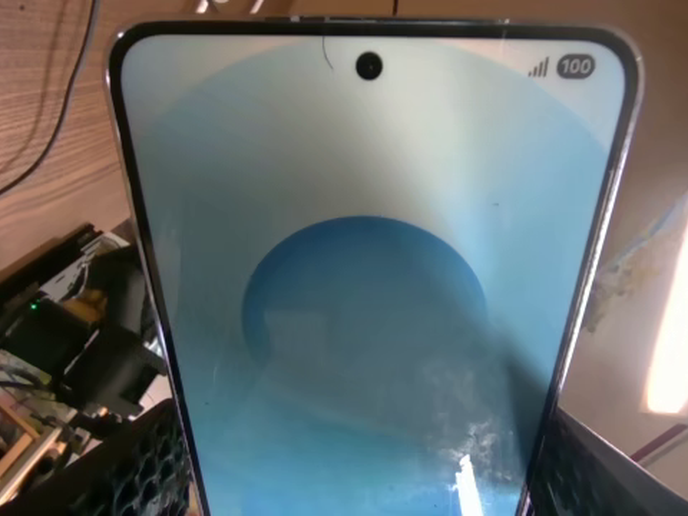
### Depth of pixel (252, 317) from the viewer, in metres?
0.078

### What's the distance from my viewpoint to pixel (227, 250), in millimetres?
73

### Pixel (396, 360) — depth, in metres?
0.079

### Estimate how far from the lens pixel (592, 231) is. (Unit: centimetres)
6.8

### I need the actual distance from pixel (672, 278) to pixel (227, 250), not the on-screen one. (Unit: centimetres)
272.6

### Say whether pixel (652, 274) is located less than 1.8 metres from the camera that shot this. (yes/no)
No

